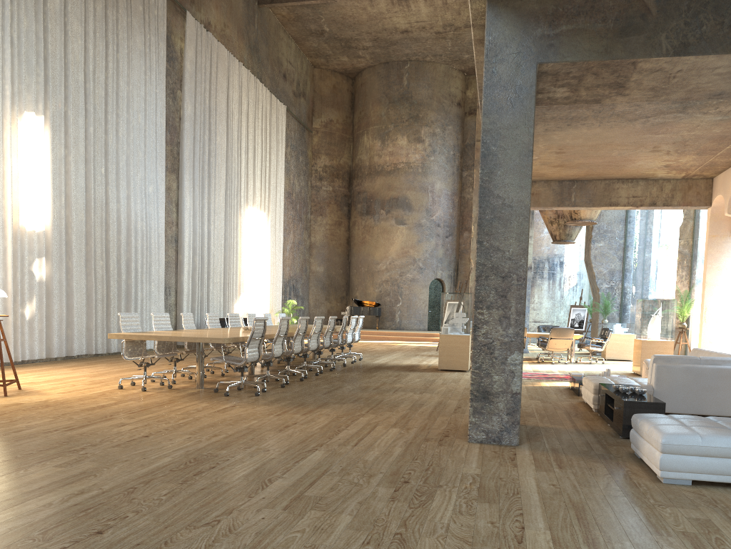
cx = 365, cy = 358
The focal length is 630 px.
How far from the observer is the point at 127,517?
339 centimetres

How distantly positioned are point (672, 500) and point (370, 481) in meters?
1.94

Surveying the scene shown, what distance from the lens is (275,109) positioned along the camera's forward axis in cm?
2256

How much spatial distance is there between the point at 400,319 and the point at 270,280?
6.75m

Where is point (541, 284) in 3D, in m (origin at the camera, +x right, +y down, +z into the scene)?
(7.20, -3.08, 25.68)

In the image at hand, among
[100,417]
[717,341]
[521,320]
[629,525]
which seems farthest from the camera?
[717,341]

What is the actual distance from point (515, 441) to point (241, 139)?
1695 centimetres

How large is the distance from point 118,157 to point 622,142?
33.2 ft

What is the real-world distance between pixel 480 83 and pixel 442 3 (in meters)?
16.5

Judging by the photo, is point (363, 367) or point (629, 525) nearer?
point (629, 525)

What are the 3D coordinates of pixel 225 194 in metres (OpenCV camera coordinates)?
(-4.22, -4.97, 18.89)

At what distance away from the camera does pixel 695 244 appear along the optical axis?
22.1 m

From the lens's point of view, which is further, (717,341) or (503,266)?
(717,341)

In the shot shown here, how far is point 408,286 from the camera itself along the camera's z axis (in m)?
26.8

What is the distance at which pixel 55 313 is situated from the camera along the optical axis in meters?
11.8

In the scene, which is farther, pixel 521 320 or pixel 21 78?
pixel 21 78

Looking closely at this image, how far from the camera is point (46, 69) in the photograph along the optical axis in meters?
11.4

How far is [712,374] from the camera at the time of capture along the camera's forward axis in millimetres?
7298

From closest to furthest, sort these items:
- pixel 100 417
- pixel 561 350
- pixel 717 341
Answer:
pixel 100 417, pixel 717 341, pixel 561 350

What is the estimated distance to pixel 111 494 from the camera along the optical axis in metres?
3.79

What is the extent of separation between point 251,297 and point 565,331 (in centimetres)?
1079

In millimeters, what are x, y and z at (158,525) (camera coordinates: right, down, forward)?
(-1083, 867, 3287)

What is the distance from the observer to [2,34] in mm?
10382
